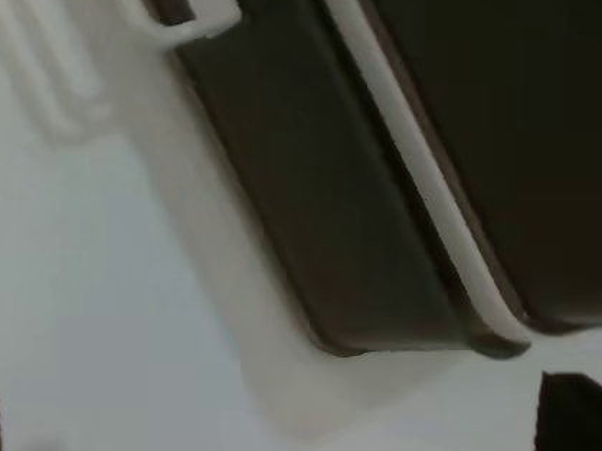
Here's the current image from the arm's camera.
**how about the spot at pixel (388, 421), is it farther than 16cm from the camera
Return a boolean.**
True

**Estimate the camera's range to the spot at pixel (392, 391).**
26.7cm

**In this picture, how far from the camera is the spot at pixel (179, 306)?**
24.2cm

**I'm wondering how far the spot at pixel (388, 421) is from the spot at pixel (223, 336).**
5.8cm

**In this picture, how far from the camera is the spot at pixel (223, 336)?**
24.4cm

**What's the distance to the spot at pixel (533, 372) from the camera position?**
29.3cm

